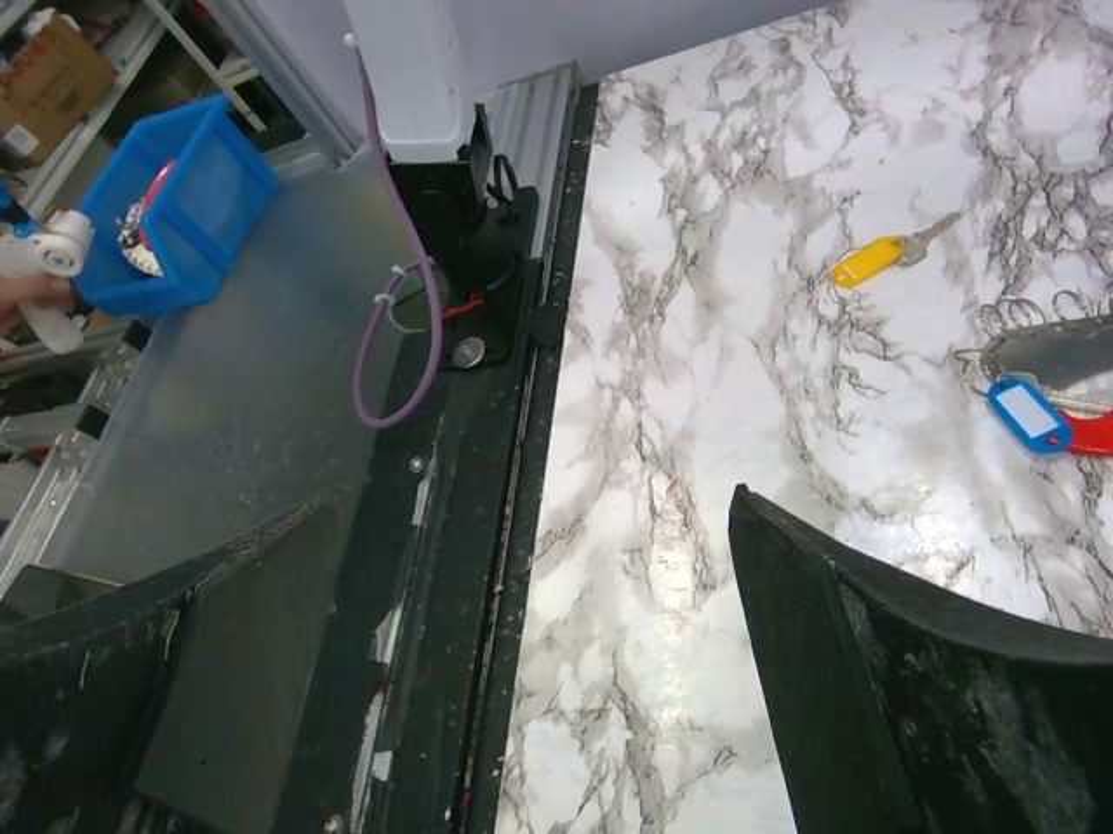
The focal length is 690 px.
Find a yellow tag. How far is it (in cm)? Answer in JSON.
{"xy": [882, 252], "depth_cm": 44.6}
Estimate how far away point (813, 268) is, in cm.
46.8
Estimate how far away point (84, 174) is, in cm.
204.3
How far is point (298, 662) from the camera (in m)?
0.125
